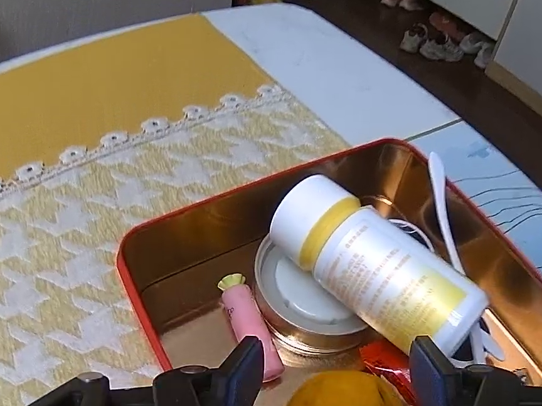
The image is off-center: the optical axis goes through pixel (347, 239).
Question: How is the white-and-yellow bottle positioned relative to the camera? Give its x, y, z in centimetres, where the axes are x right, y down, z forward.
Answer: [1.8, 1.5, 20.5]

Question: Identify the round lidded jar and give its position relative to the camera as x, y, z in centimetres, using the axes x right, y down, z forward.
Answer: [-2.5, 3.2, 24.0]

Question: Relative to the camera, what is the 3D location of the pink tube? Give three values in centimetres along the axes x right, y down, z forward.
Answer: [-4.6, 4.5, 23.1]

